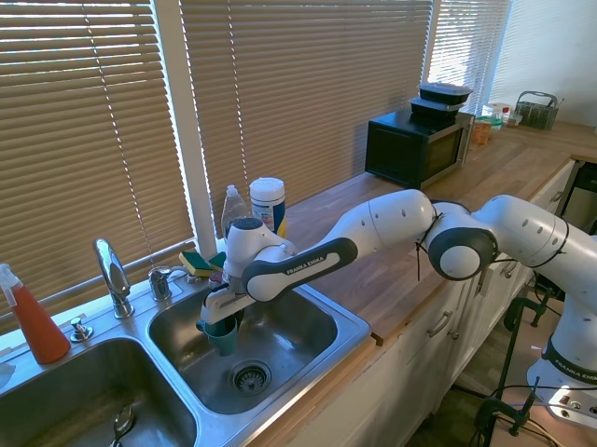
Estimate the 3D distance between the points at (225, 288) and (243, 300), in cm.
8.0
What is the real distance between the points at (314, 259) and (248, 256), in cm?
18.9
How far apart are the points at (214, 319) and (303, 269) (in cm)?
29.7
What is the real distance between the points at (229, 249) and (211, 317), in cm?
17.4
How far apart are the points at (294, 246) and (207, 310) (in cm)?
25.8
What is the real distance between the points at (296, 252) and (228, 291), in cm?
19.5
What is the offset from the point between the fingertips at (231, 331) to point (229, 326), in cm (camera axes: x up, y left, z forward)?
2.1, 0.4, -2.1
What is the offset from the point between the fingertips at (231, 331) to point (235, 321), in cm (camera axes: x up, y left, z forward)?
3.6, -1.5, -3.0
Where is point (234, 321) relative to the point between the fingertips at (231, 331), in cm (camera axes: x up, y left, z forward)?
3.7, -1.3, -3.4
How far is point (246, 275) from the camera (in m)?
0.80
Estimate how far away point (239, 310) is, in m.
0.99
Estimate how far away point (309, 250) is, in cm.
76.5
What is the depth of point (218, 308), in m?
0.91
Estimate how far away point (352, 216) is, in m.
0.77
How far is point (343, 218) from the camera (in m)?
0.79
